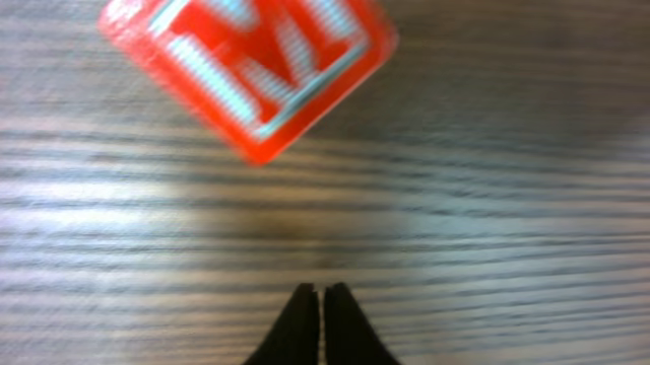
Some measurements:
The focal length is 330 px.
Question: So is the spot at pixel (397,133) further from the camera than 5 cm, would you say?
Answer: yes

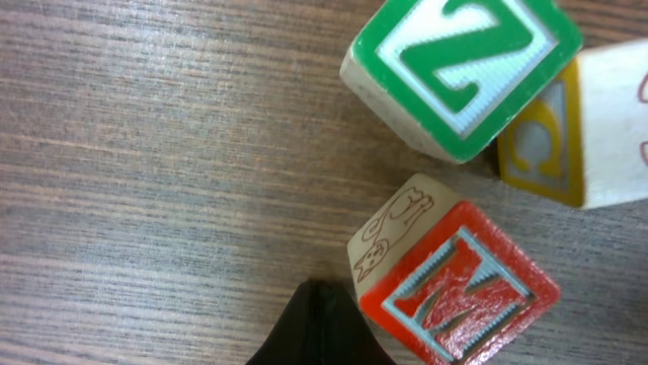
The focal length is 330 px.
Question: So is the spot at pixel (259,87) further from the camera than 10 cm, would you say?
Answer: no

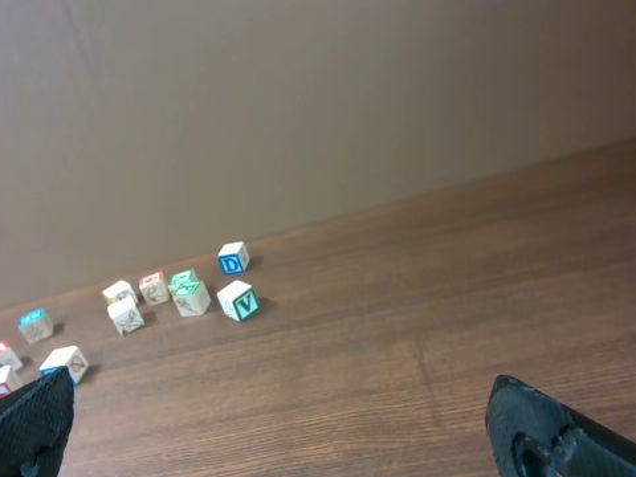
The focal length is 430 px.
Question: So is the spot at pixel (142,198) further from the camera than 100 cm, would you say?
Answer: no

